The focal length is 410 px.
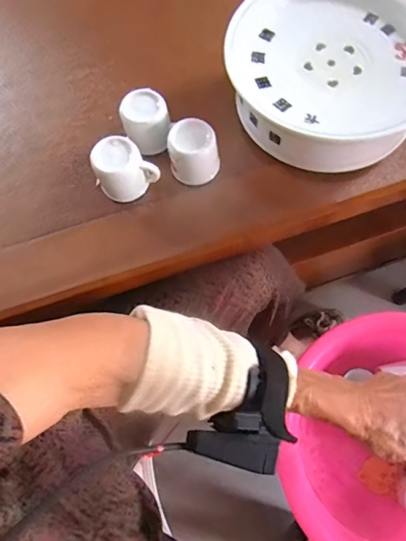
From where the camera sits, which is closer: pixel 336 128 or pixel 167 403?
pixel 167 403

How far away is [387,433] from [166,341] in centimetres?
21.2

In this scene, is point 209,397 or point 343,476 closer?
point 209,397

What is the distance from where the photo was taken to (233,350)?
1.008 ft

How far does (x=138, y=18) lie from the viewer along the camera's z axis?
57.4cm

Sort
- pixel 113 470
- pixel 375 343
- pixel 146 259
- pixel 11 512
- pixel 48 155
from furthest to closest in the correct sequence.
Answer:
pixel 375 343 > pixel 48 155 > pixel 146 259 > pixel 113 470 > pixel 11 512

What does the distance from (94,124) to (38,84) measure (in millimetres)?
101

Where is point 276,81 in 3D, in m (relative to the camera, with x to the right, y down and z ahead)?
(0.078, -0.198, 0.436)

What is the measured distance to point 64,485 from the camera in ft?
1.134

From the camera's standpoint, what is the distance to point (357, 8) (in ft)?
1.511

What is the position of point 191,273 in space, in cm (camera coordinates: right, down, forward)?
(-1.3, 0.4, 47.4)

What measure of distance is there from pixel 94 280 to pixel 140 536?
9.94 inches

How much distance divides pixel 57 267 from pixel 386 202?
377 mm

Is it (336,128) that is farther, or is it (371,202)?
(371,202)

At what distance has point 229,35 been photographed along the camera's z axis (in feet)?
1.449

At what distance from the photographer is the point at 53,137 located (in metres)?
0.512

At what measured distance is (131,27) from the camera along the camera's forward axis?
0.572 m

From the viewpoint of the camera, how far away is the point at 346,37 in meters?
0.450

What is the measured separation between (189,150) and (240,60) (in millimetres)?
109

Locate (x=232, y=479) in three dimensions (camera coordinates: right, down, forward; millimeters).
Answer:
(59, 411, 800)

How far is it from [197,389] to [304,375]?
98 mm

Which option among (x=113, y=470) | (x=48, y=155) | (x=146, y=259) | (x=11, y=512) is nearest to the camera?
(x=11, y=512)

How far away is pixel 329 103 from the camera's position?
421 mm
